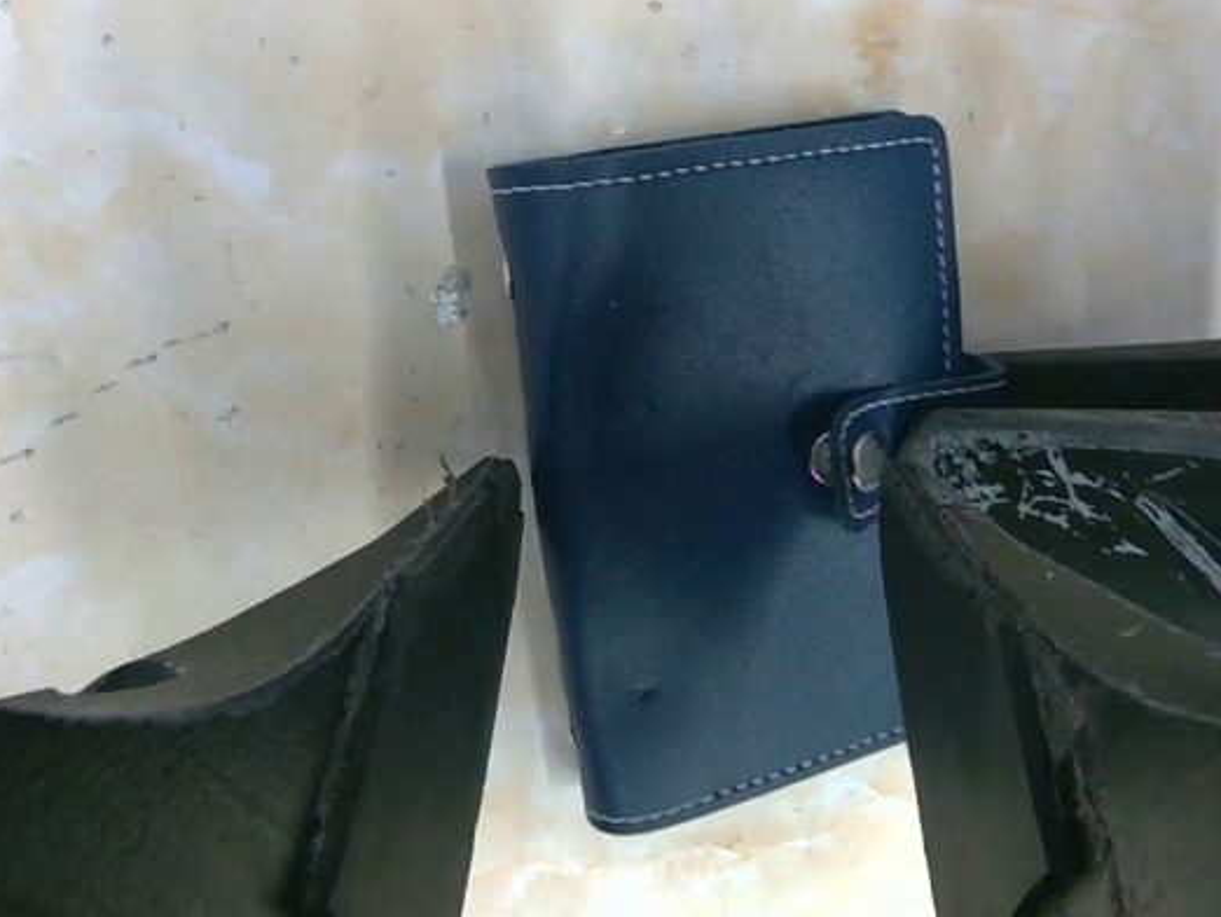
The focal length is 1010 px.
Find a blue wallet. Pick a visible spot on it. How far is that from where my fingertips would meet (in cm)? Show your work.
Where the fingertips would meet: at (696, 488), depth ≈ 14.9 cm
Blue wallet: at (733, 263), depth ≈ 15.2 cm
Ahead = object depth - fingertip depth = 15.2 - 14.9 = 0.3 cm
Right of the fingertips ≈ 0.6 cm
Down from the fingertips ≈ -3.3 cm
Total distance = sqrt(ahead^2 + right^2 + down^2) = sqrt(0.3^2 + 0.6^2 + (-3.3)^2) = 3.4 cm
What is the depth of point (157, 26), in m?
0.132
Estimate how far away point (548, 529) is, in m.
0.149
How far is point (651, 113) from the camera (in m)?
0.160
